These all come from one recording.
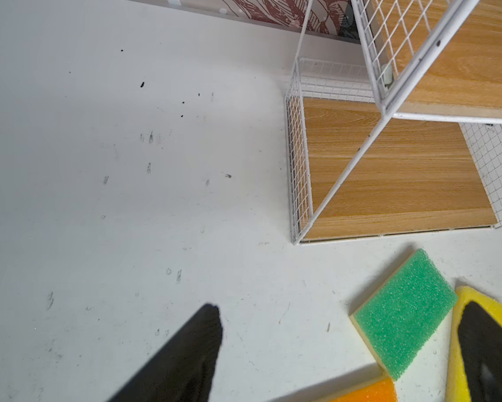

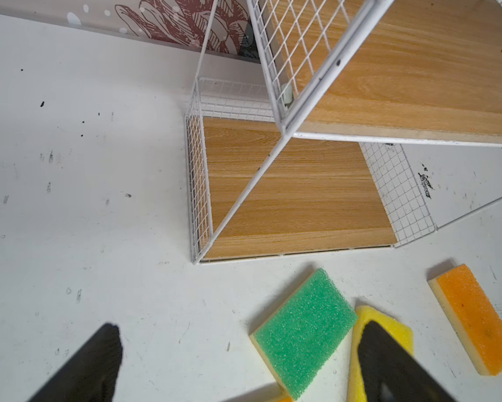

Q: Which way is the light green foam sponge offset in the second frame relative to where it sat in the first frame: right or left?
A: Left
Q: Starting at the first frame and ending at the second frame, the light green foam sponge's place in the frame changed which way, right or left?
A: Left
